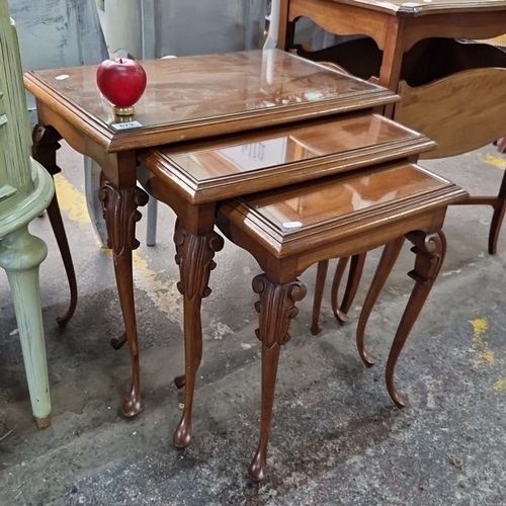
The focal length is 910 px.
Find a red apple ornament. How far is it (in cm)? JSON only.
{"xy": [121, 83], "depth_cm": 153.0}
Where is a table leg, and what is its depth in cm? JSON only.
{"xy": [123, 270], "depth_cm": 169.5}
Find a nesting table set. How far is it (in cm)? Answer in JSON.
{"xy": [253, 189], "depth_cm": 149.8}
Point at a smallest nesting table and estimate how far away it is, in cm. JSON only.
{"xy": [332, 236], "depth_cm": 145.8}
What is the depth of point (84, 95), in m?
1.662
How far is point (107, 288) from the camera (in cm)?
220.8
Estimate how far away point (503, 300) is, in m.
2.302
